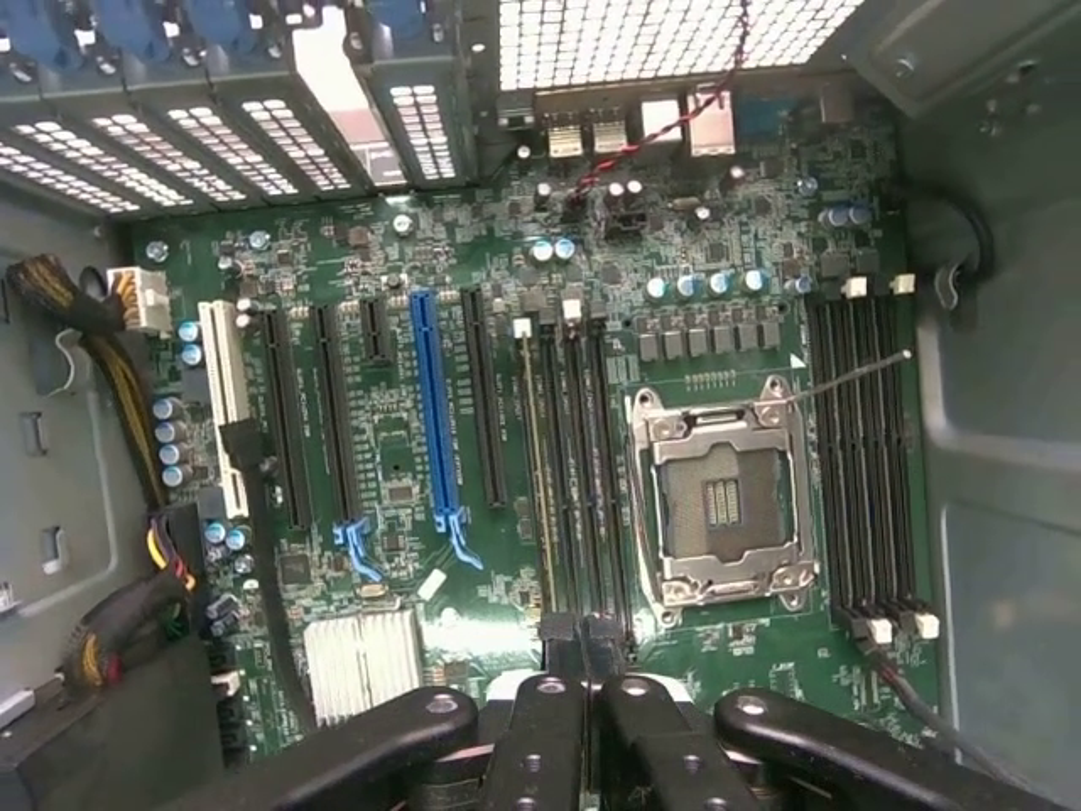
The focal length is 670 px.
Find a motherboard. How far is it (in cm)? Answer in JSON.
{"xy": [549, 413], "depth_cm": 27.7}
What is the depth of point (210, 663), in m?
0.27
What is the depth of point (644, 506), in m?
0.28
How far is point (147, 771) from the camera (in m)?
0.21
